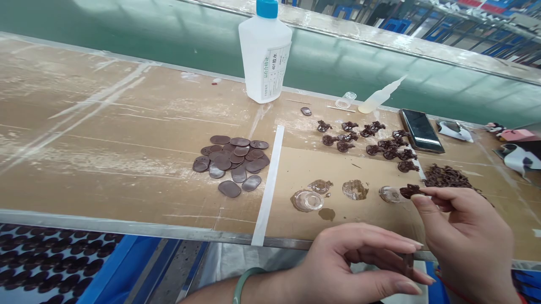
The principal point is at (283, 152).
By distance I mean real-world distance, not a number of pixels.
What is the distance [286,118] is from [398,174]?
274 millimetres

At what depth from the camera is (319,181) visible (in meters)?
0.229

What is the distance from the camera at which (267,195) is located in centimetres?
20.6

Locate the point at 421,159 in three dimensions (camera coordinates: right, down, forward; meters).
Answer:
(0.312, 0.022, 0.304)

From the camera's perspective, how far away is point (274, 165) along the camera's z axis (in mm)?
234

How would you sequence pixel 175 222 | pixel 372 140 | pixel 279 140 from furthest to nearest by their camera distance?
pixel 372 140
pixel 279 140
pixel 175 222

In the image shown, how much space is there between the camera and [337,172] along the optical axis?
24.3 cm

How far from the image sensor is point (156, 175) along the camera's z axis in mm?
200

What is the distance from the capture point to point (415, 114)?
366 mm

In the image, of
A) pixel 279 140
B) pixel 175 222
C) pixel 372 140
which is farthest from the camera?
pixel 372 140

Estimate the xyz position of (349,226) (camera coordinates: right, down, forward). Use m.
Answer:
(0.078, 0.118, 0.160)

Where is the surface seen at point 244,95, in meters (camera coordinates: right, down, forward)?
(-0.095, -0.174, 0.315)

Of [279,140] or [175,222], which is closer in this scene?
[175,222]

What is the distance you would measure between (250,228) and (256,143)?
0.566 feet

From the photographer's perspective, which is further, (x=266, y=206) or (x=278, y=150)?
(x=278, y=150)

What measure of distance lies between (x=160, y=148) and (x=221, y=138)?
95 millimetres

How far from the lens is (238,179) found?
0.212 meters

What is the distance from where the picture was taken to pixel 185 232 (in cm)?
17.1

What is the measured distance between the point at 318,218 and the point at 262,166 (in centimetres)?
13.6

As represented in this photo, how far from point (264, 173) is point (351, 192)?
15.5 centimetres

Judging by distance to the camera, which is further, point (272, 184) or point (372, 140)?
point (372, 140)

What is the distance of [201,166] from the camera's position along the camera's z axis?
21.1 centimetres

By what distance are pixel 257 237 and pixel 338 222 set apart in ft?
0.397
